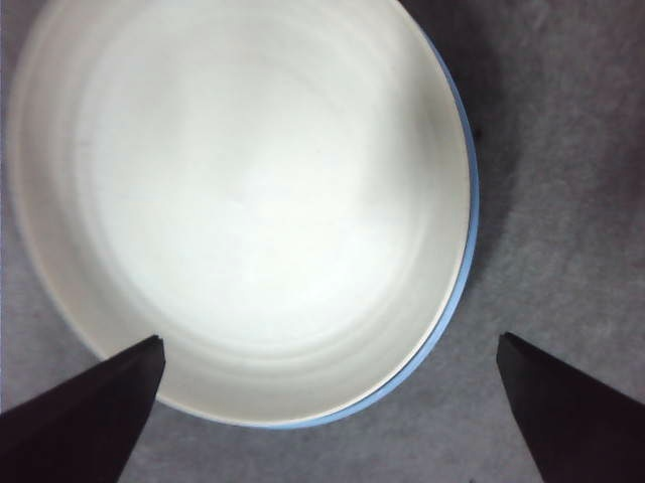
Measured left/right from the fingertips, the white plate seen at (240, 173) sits 4.3 cm to the left.
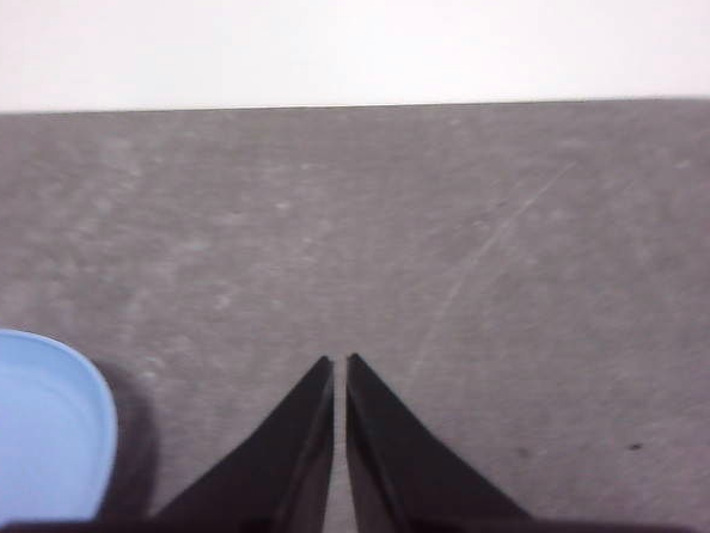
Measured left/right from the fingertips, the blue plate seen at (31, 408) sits 15.5 cm to the left.
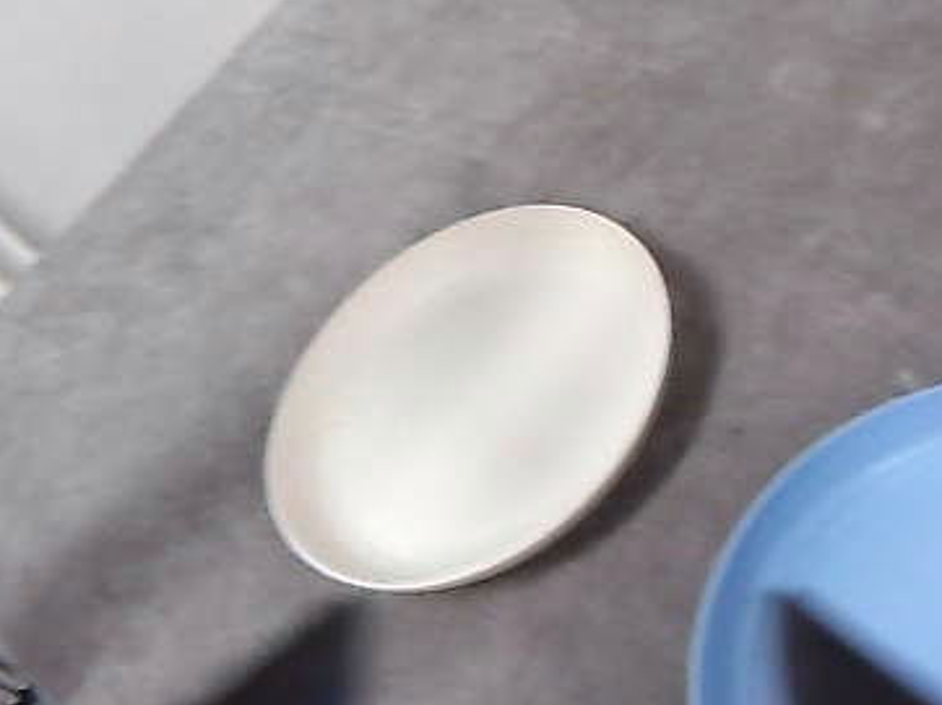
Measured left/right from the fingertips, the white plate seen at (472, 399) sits 3.9 cm to the left.
